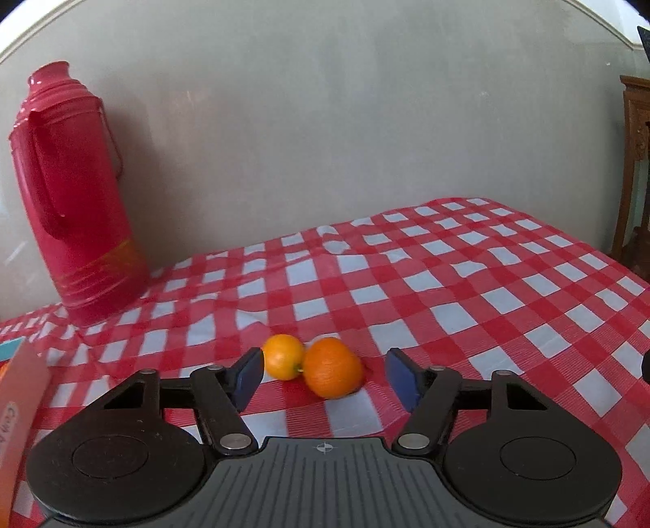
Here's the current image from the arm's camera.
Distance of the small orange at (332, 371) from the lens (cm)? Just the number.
17.1
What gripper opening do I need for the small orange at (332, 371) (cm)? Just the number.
3.8
